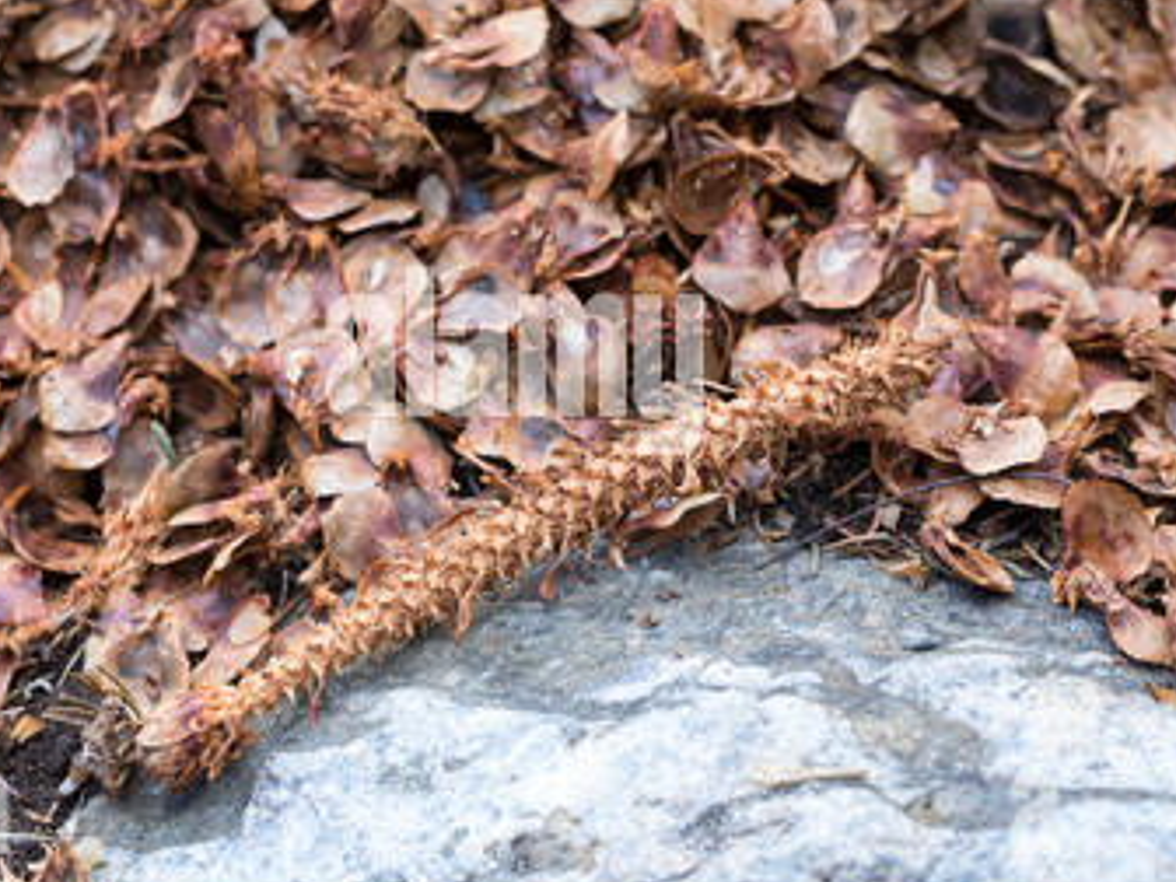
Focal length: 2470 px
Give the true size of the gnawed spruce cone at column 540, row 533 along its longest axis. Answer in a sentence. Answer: I make the gnawed spruce cone at column 540, row 533 about 0.115 m.
